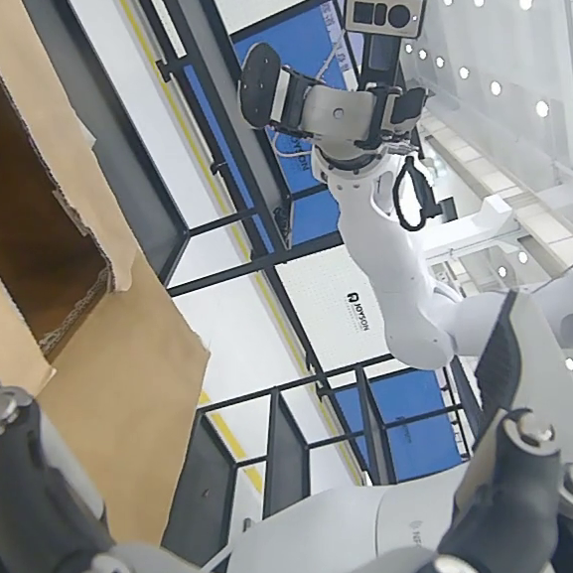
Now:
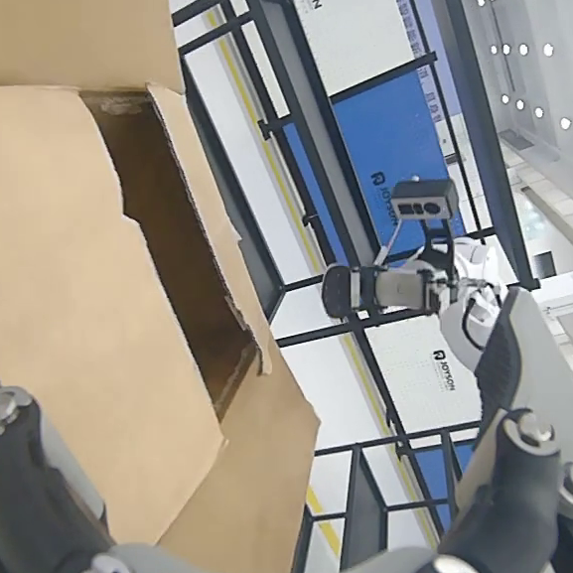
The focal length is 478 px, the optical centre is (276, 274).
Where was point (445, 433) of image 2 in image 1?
[359, 368]
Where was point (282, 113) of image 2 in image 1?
[180, 51]
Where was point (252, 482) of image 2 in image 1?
[108, 420]
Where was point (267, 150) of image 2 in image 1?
[168, 94]
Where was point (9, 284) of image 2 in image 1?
out of view
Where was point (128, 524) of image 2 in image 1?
out of view
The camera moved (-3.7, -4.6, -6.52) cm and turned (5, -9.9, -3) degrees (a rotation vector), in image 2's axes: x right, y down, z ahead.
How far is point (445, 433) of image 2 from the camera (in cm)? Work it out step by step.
In image 1: (359, 368)
Lens distortion: small
Corrected for the turn = (359, 368) rotated by (-5, 9.9, 3) degrees = (444, 425)
Parallax in y = 425 - 433 = -8 px, too small to triangulate
Depth by eye ~ 168.1 cm
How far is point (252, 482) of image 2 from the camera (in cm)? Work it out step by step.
In image 1: (108, 420)
Lens distortion: small
Corrected for the turn = (108, 420) rotated by (-5, 9.9, 3) degrees = (185, 452)
Parallax in x = 185 - 252 = -67 px
Pixels from centre = 185 - 276 = -91 px
Depth = (focal length * move right - pixels from centre * move ahead) / parallax = (478 * (-3.7) - (-91) * (-6.52)) / (-67) = (-1768.6 - 593.32) / (-67) = -2361.92 / (-67) = 35.3 cm
